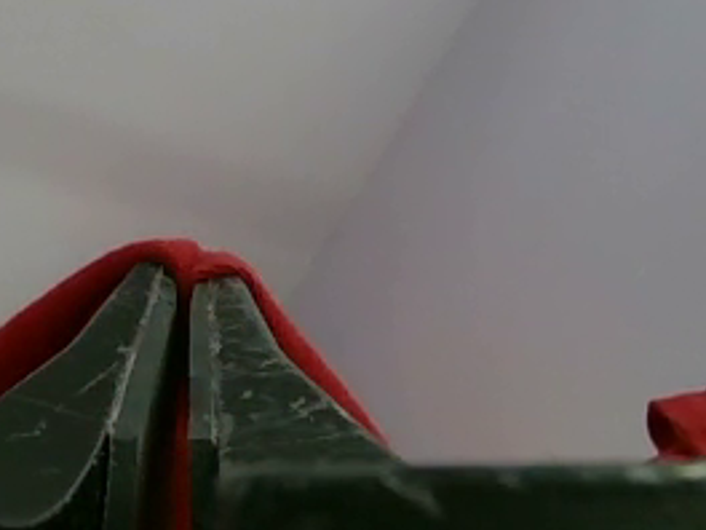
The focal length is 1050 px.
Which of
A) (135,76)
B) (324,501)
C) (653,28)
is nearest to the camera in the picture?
(324,501)

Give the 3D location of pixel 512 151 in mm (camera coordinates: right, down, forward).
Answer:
(162, -119, 1102)

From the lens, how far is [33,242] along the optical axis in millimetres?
975

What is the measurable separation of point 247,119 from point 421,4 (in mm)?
227

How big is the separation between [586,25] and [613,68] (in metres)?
0.06

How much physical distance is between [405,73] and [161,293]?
105.6 centimetres

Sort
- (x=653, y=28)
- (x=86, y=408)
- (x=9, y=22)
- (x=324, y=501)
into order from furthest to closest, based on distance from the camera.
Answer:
(x=653, y=28) > (x=9, y=22) > (x=86, y=408) > (x=324, y=501)

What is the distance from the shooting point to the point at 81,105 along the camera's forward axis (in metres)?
0.92

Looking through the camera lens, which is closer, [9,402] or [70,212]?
[9,402]

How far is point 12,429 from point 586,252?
98.4 cm

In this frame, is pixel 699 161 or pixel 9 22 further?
pixel 699 161

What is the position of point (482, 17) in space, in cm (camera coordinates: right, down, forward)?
(14.0, -27.1, 114.7)

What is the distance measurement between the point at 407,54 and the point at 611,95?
0.737 feet

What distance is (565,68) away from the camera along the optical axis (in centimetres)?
107.7

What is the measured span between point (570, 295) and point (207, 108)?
0.39m

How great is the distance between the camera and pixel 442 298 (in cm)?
112.9

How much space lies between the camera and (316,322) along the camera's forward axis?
123.3 cm

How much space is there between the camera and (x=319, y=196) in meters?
1.19

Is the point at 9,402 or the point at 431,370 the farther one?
the point at 431,370

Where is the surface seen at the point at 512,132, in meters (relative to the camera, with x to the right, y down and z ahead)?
(0.163, -0.139, 1.105)

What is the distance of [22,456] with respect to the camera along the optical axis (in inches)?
3.11

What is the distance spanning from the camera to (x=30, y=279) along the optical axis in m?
1.00

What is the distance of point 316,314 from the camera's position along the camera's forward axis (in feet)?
4.05
